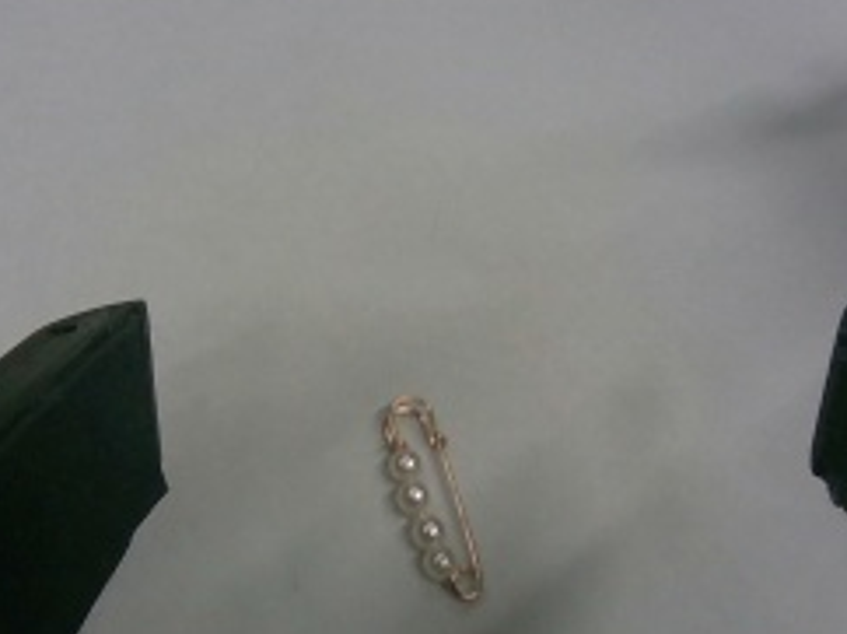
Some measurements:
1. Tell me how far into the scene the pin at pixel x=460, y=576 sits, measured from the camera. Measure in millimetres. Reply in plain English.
Looking through the camera, the pin at pixel x=460, y=576 is about 131 mm away.
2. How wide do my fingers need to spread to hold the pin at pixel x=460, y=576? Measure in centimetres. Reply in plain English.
To fit around the pin at pixel x=460, y=576, the fingers should spread 1.1 cm.
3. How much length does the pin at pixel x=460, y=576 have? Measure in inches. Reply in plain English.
Along its longest axis, the pin at pixel x=460, y=576 measures 1.5 in.
